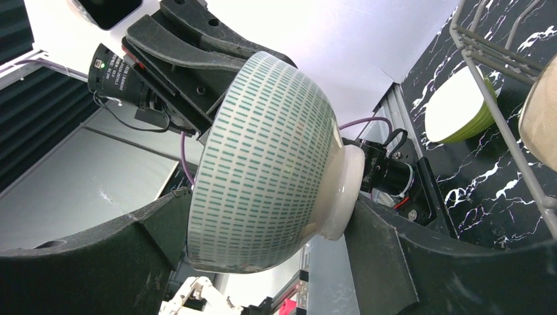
how much left or right till im lined up with the bowl at x=279, y=175
Answer in m. right: 0.008 m
